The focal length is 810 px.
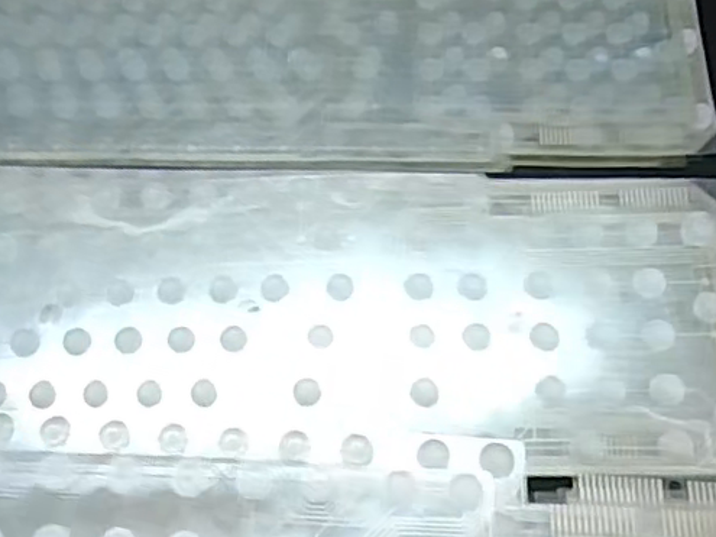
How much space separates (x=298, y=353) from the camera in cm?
28.4

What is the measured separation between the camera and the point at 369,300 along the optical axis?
0.291 m

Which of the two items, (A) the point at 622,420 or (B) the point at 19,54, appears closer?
(A) the point at 622,420

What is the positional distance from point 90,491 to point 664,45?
0.959 feet

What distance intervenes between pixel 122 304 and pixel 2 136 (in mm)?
107

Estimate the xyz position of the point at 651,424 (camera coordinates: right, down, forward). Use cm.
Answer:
(9.6, 5.1, 27.6)

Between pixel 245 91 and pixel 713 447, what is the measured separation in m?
0.225

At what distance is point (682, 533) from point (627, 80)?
0.633 ft

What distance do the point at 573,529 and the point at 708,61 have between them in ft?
0.724

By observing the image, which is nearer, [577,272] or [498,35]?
[577,272]

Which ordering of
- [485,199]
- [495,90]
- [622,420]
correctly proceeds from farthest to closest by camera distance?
[495,90]
[485,199]
[622,420]

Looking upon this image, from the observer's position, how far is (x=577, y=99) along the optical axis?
348 millimetres

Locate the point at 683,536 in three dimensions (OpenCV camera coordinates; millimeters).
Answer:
(92, 76, 239)

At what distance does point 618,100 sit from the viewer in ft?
1.139

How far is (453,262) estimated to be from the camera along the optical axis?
297mm

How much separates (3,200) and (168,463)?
0.138m

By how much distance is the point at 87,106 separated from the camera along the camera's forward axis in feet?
1.130

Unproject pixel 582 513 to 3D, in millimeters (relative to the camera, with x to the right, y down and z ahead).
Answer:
(65, 71, 243)

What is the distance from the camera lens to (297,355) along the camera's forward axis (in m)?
0.284

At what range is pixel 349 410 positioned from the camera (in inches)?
10.91

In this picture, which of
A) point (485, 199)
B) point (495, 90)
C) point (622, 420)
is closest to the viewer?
point (622, 420)

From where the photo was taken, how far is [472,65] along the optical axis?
13.90 inches
